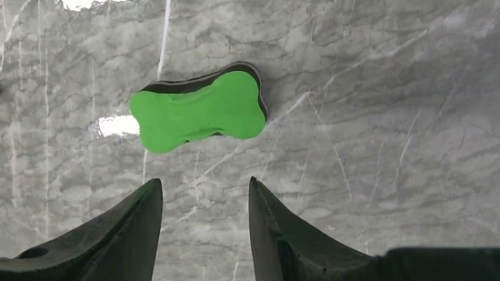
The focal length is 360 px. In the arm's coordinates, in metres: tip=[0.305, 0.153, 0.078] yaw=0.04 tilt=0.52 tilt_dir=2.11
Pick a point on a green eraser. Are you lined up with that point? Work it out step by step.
Green eraser: at (222, 102)
Where the gripper would land: (232, 142)
Error right in the image ≈ -0.005 m
Error up in the image ≈ 0.022 m
Image right, in the arm's axes = (cos(yaw), sin(yaw)) = (cos(0.04), sin(0.04)) = (0.999, 0.040)
Image up, in the arm's axes = (-sin(yaw), cos(yaw)) = (-0.040, 0.999)
Move = error right × image right + error up × image up = -0.005 × (0.999, 0.040) + 0.022 × (-0.040, 0.999) = (-0.006, 0.022) m
Target = tip + move = (0.305, 0.153) + (-0.006, 0.022) = (0.299, 0.175) m
Length of the move = √((-0.006)² + 0.022²) = 0.023 m
Lined up (within 0.02 m)? 0.023 ≥ 0.02, so no
